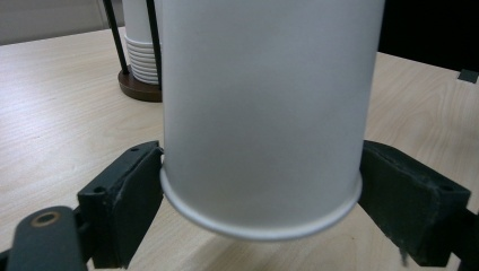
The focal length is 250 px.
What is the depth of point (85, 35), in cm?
44.4
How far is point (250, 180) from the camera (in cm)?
6.2
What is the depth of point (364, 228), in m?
0.15
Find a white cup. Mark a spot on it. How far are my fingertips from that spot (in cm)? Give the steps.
Where the fingertips would meet: at (261, 149), depth: about 11.2 cm
White cup: at (268, 60), depth: about 5.3 cm
Ahead = object depth - fingertip depth = 5.3 - 11.2 = -5.9 cm
Right of the fingertips: about -0.4 cm
Down from the fingertips: about -2.3 cm
Distance = sqrt(ahead^2 + right^2 + down^2) = sqrt((-5.9)^2 + (-0.4)^2 + (-2.3)^2) = 6.3 cm
